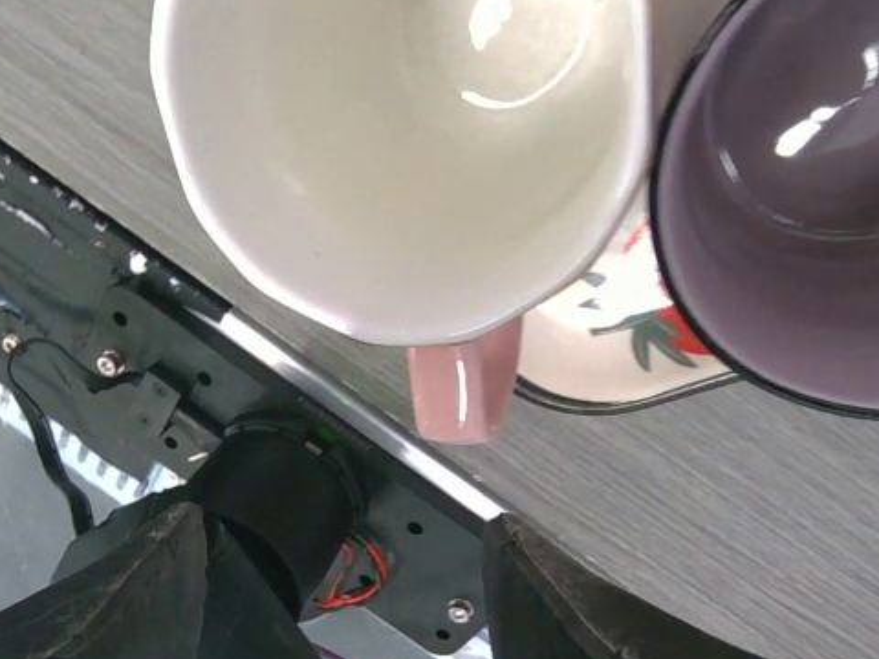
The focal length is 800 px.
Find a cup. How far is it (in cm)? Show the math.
Location: (352, 145)
Endpoints: (195, 212), (623, 212)
Apparent span = 623 - 195 = 428 px
Actual span ≈ 7.4 cm
Distance = focal length * actual span / apparent span = 800 * 7.4 / 428 = 13.8 cm
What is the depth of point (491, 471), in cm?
29.7
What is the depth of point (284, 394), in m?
0.30
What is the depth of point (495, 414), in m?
0.17
